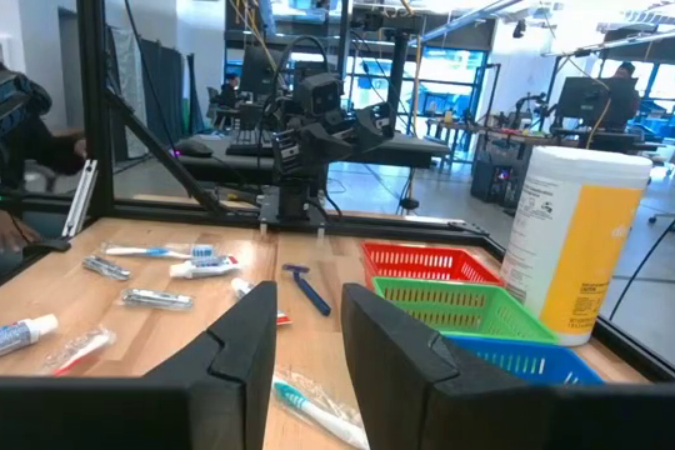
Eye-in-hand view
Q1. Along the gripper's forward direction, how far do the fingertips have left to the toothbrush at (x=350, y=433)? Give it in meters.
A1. 0.135 meters.

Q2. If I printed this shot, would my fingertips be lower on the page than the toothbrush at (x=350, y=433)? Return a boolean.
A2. False.

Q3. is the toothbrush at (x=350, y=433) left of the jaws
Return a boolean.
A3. False

